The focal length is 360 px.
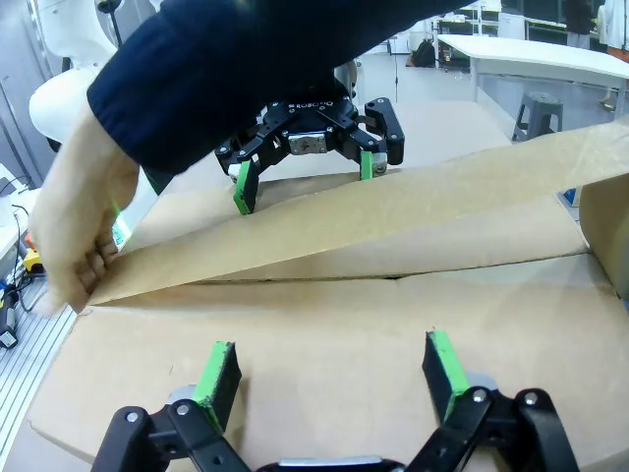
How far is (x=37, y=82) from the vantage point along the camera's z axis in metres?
2.18

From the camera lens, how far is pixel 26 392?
431 mm

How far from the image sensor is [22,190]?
2.795ft

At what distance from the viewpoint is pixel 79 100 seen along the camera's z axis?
1.614ft

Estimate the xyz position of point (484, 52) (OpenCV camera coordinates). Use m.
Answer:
(0.622, -0.709, 1.080)

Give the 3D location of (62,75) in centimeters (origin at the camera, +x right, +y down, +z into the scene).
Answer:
(-44.4, -29.7, 46.1)

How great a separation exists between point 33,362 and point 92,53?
0.59 meters

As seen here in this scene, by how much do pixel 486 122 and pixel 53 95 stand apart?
77.9 centimetres

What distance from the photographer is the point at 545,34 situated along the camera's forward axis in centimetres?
299.4

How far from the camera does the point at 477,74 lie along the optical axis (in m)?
1.14

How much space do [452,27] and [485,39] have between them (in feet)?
7.93

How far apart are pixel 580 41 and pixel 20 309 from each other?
4702 mm

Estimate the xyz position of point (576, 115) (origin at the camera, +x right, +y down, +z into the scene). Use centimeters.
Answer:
(207.5, -102.8, 216.2)

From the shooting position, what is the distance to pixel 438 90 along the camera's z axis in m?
2.85

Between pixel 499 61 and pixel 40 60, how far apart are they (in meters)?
3.39

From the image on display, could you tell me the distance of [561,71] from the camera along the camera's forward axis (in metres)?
0.99

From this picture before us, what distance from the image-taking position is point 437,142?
1.804ft
